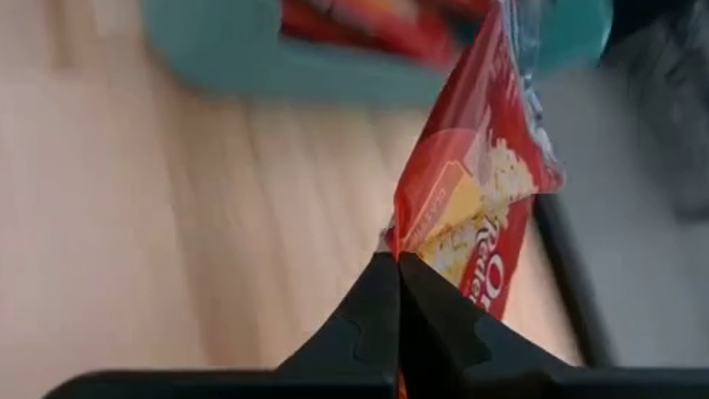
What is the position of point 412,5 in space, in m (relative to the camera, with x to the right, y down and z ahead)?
(0.033, -0.108, 0.256)

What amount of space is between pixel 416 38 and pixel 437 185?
0.152 metres

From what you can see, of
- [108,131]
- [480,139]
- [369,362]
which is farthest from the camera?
[108,131]

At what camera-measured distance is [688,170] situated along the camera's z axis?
2193 mm

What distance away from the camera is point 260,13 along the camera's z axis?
0.598 feet

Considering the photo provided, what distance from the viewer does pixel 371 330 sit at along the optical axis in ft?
0.222

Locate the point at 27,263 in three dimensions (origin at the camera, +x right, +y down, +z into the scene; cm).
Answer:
(-14.0, 2.7, 19.9)

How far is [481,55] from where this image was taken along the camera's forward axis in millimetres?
137

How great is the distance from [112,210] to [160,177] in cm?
2.8

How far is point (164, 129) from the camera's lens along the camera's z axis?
24.6cm

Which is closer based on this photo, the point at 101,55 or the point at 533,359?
the point at 533,359

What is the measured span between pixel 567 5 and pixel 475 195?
0.732 feet

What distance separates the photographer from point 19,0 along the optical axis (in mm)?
226

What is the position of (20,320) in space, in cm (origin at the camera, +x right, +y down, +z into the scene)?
(-13.8, 5.0, 19.2)

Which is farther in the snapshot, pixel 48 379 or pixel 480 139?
pixel 48 379

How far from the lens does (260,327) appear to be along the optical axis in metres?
0.246

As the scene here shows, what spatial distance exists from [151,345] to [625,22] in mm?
2352

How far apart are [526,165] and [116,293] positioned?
0.609 feet

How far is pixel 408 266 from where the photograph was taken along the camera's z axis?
0.097m

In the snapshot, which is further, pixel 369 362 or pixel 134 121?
pixel 134 121

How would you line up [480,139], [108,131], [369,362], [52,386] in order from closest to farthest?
[369,362], [480,139], [52,386], [108,131]

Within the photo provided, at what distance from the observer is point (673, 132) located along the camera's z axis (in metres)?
2.189
